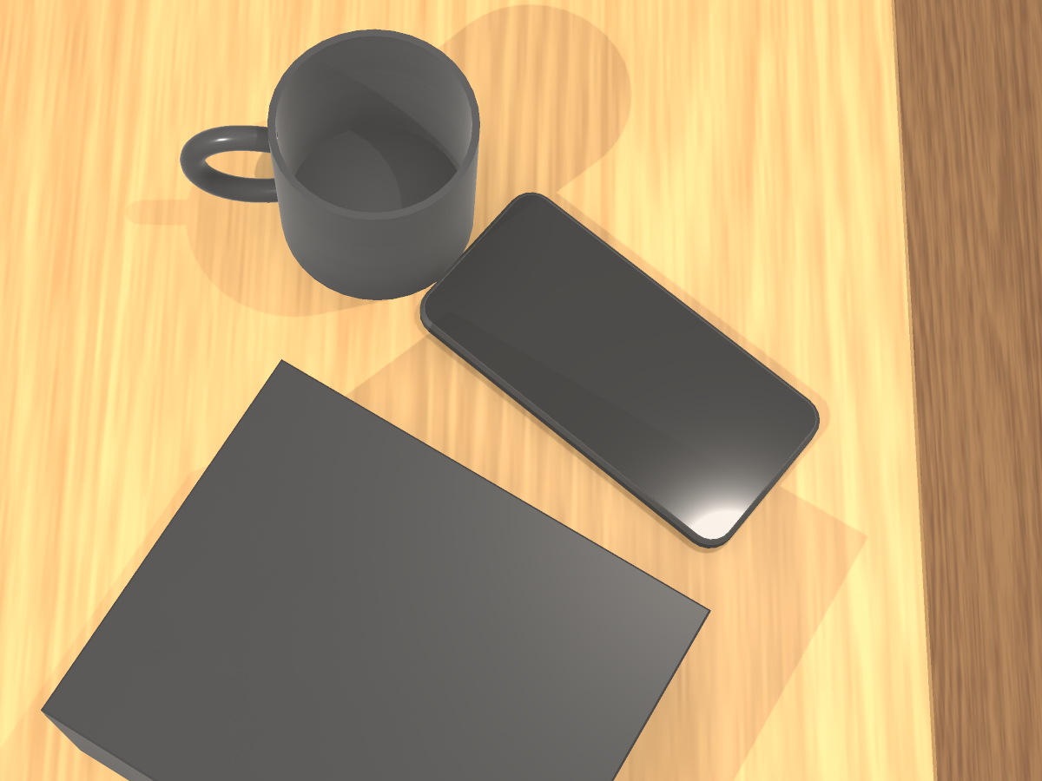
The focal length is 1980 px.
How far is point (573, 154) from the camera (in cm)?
84.0
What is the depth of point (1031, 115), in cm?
190.1
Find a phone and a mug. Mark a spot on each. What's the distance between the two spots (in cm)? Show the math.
Phone: at (620, 369), depth ≈ 80.0 cm
Mug: at (362, 155), depth ≈ 83.1 cm
Gap across the image ≈ 14.0 cm
Depth gap = 83.1 - 80.0 = 3.1 cm
Straight-line distance = sqrt(gap across the image^2 + depth gap^2) = sqrt(14.0^2 + 3.1^2) = 14.3 cm
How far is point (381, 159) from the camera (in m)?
0.831
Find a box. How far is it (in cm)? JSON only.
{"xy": [368, 621], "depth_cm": 68.1}
